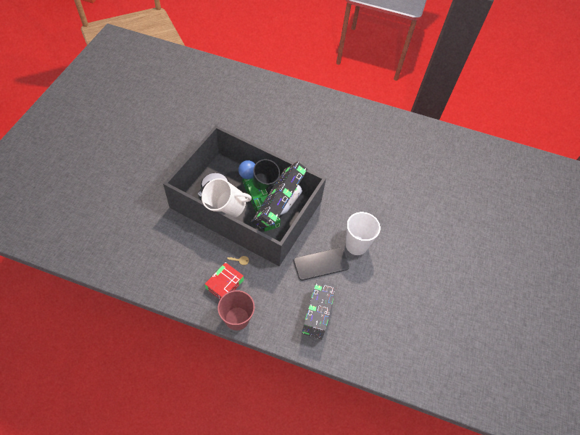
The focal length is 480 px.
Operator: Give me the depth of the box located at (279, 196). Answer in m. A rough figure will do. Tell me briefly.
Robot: The depth is 1.3 meters.
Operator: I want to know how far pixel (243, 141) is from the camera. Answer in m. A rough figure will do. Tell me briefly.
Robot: The camera is 1.5 meters from pixel (243, 141).
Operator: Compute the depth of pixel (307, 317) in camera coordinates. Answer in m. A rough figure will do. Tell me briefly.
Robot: Pixel (307, 317) sits about 1.2 meters away.
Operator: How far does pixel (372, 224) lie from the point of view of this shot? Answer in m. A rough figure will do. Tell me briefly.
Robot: Estimated at 1.4 meters.
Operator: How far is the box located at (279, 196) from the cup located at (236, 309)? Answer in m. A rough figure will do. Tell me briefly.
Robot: I'd say 0.3 meters.
